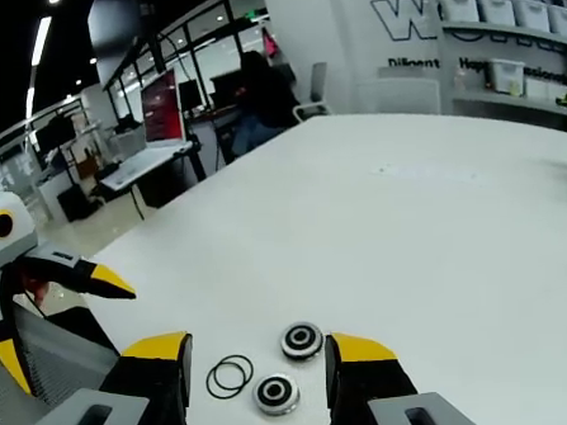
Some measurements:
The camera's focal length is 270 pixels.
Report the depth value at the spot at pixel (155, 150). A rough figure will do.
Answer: ~32 in
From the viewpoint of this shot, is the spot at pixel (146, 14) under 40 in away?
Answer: Yep
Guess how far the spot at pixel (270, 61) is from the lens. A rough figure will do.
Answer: ~93 in
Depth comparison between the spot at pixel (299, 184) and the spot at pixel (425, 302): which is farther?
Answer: The spot at pixel (299, 184)
